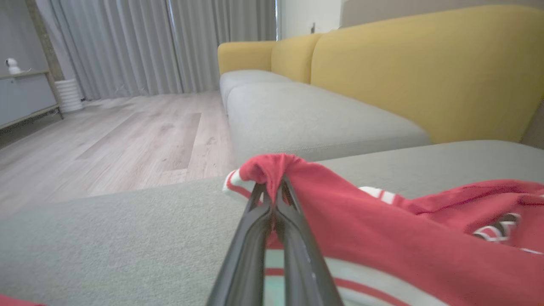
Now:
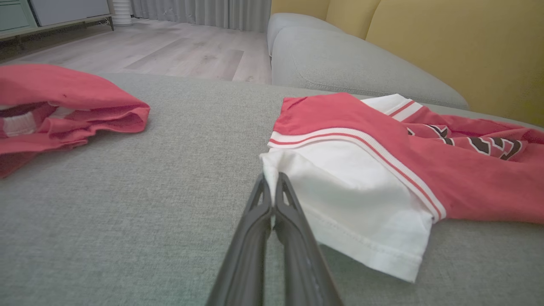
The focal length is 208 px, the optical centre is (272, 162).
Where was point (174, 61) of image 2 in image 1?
[129, 140]
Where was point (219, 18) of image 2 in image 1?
[172, 85]
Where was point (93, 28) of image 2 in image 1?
[40, 121]
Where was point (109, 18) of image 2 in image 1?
[56, 108]
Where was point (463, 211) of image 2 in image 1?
out of view
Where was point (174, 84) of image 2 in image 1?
[98, 223]
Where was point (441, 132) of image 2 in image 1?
hidden
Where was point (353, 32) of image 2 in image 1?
[298, 77]
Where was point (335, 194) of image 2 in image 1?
out of view
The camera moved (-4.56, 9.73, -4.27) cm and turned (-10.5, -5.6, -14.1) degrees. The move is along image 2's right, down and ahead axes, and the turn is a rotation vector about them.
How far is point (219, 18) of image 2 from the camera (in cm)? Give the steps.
Same point in image 1: (172, 85)
Lens distortion: small
With the camera's turn undone = (172, 85) rotated by (10.5, 5.6, 14.1) degrees = (215, 20)
Parallax in x = 215 − 219 = -4 px, too small to triangulate
Depth by eye ≈ 301.0 cm
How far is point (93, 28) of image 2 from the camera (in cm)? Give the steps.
Same point in image 1: (40, 121)
Lens distortion: too large to triangulate
Depth by eye ≈ 212.3 cm
